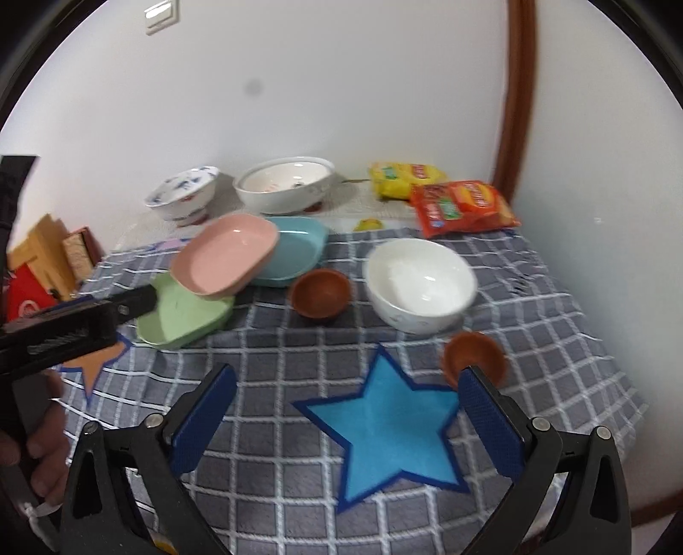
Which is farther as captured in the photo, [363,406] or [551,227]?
[551,227]

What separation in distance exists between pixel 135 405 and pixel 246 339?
168 mm

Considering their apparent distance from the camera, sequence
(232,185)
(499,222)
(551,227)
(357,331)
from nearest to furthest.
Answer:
(357,331) → (499,222) → (551,227) → (232,185)

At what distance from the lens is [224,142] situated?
1.608 ft

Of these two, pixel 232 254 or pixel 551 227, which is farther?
pixel 551 227

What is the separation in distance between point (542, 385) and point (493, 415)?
233 mm

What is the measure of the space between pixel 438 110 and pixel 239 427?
0.68 metres

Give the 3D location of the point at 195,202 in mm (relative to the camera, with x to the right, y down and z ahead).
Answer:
(-298, -174, 435)

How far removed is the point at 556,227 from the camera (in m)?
0.43

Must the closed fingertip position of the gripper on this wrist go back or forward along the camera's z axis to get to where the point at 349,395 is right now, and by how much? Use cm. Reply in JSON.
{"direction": "forward", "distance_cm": 10.8}

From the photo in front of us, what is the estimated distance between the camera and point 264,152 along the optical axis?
52.5 centimetres

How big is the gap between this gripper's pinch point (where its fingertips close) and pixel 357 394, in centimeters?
12.6

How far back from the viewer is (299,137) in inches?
20.14

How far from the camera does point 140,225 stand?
0.50 meters

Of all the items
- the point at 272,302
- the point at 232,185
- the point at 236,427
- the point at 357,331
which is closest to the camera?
the point at 236,427

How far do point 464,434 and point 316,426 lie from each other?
138 mm

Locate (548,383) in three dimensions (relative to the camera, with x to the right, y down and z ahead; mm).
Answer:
(231, 106, 222)

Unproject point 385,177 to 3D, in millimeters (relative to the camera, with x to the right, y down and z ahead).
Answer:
(74, -219, 473)

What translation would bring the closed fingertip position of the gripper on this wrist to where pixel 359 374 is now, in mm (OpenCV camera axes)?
(11, 47, 125)

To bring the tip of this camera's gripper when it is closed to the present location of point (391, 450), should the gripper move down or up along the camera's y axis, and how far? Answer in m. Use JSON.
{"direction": "down", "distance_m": 0.103}

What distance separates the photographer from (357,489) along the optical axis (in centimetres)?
17.5

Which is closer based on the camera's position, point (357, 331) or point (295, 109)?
point (357, 331)

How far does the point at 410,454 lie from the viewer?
0.20 metres

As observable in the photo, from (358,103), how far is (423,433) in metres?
0.60

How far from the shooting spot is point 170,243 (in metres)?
0.41

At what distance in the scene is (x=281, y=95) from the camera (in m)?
0.44

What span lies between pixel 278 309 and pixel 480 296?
0.26 metres
